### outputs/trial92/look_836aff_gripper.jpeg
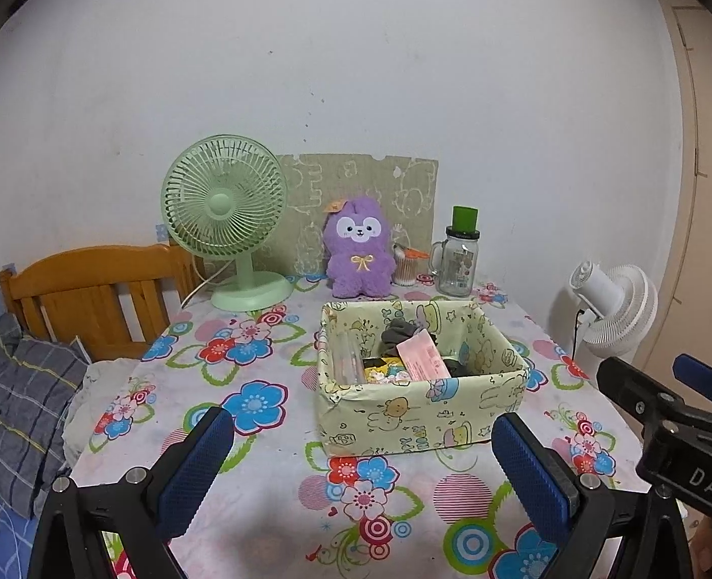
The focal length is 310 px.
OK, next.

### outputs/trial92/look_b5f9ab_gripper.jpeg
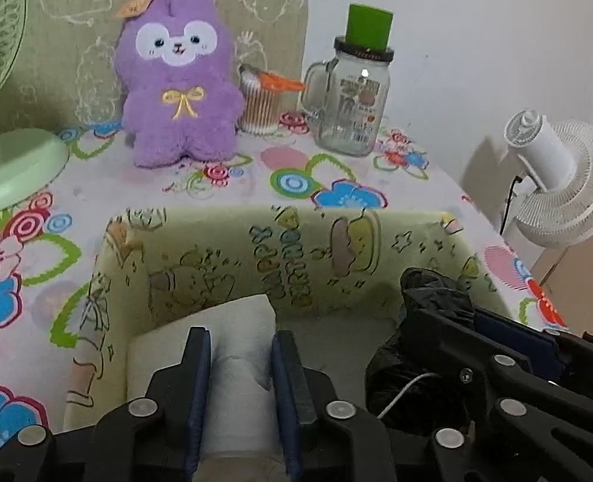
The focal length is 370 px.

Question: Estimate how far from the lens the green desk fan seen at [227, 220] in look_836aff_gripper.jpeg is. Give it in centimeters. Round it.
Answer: 46

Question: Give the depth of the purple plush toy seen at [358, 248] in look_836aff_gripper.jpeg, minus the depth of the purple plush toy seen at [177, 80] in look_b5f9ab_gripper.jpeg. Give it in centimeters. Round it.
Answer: 27

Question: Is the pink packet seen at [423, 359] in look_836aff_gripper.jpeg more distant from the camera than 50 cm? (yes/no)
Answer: no

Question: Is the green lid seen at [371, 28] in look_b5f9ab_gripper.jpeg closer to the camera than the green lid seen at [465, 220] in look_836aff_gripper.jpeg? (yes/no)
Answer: yes

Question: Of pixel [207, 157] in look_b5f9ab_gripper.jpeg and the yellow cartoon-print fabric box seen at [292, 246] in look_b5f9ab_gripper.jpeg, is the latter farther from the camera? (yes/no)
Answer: no

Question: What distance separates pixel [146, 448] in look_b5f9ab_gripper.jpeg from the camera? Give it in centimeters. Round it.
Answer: 6

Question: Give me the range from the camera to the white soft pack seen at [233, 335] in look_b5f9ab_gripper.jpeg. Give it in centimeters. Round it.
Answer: 12

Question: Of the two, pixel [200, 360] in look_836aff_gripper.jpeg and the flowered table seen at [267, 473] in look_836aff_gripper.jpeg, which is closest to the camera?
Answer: flowered table seen at [267, 473] in look_836aff_gripper.jpeg

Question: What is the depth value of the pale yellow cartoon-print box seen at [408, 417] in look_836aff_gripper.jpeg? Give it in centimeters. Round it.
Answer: 25

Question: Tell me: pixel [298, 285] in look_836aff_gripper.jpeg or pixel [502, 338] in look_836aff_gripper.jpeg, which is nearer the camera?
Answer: pixel [502, 338] in look_836aff_gripper.jpeg

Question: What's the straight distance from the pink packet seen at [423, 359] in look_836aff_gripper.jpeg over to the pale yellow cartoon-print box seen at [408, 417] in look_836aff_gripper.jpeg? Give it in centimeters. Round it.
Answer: 8

